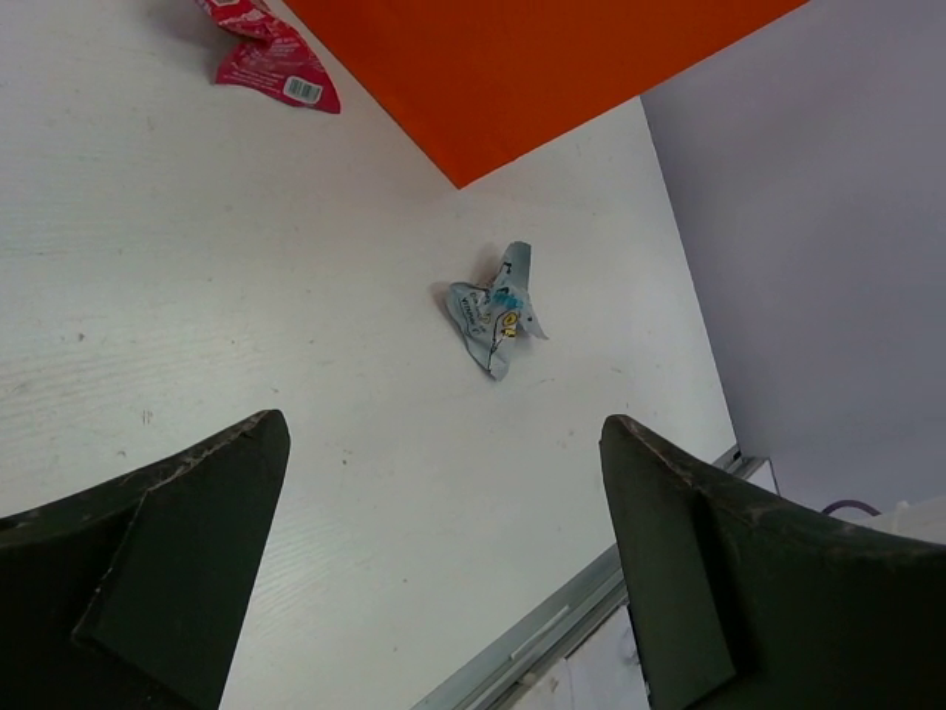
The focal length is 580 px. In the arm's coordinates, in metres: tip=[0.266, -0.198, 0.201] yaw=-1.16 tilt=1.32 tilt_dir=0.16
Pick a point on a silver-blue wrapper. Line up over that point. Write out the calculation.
Silver-blue wrapper: pixel (497, 311)
Where the gripper would land: (179, 485)
Gap right in the picture ≈ 0.197 m
Gap up in the picture ≈ 0.143 m
Picture right, in the arm's axes = (cos(yaw), sin(yaw)) = (cos(-1.16), sin(-1.16)) = (0.399, -0.917)
Picture up, in the arm's axes = (-sin(yaw), cos(yaw)) = (0.917, 0.399)
Move = gap right * picture right + gap up * picture up = 0.197 * (0.399, -0.917) + 0.143 * (0.917, 0.399) = (0.210, -0.124) m
Target = tip + move = (0.266, -0.198) + (0.210, -0.124) = (0.476, -0.322) m
Length of the move = sqrt(0.210^2 + (-0.124)^2) = 0.244 m
Lined up to begin with (within 0.02 m)? 0.244 >= 0.02, so no
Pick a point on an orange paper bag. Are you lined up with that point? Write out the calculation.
Orange paper bag: pixel (547, 74)
Where the gripper would land: (179, 485)
Gap right in the picture ≈ 0.131 m
Gap up in the picture ≈ 0.247 m
Picture right, in the arm's axes = (cos(yaw), sin(yaw)) = (cos(-1.16), sin(-1.16)) = (0.399, -0.917)
Picture up, in the arm's axes = (-sin(yaw), cos(yaw)) = (0.917, 0.399)
Move = gap right * picture right + gap up * picture up = 0.131 * (0.399, -0.917) + 0.247 * (0.917, 0.399) = (0.279, -0.022) m
Target = tip + move = (0.266, -0.198) + (0.279, -0.022) = (0.545, -0.220) m
Length of the move = sqrt(0.279^2 + (-0.022)^2) = 0.280 m
Lined up (within 0.02 m)? 0.280 >= 0.02, so no
